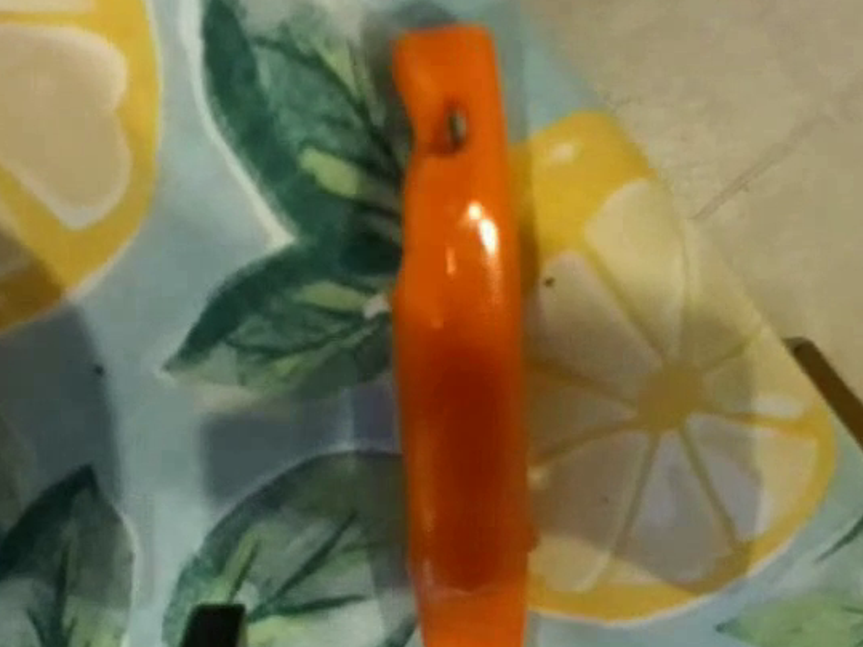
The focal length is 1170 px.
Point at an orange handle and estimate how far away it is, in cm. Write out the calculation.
Location: (458, 333)
Opposite edges: (397, 391), (523, 385)
Apparent span = sqrt((523 - 397)^2 + (391 - 385)^2) = 126 px
Real span: about 1.8 cm
Depth = focal length * real span / apparent span = 1170 * 1.8 / 126 = 16.7 cm
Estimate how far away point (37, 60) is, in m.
0.150
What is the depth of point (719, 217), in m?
0.934
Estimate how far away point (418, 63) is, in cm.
14.6
